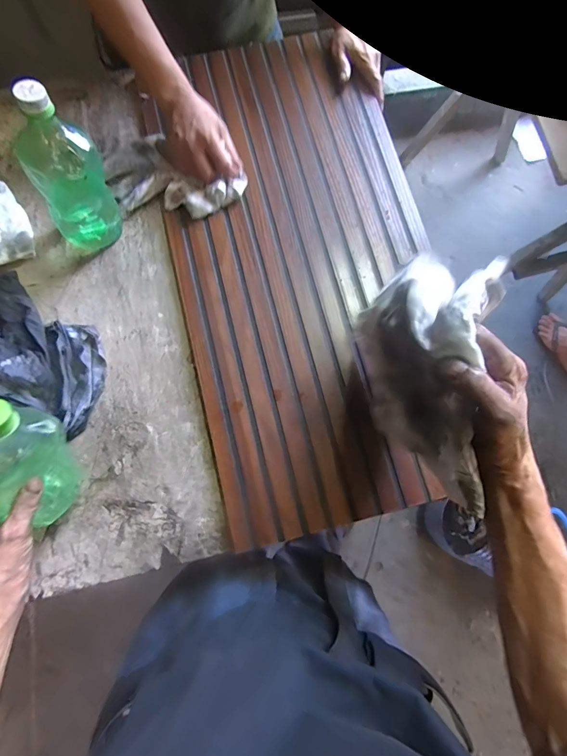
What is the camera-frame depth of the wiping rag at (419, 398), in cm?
39.0
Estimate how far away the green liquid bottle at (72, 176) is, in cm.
46.1
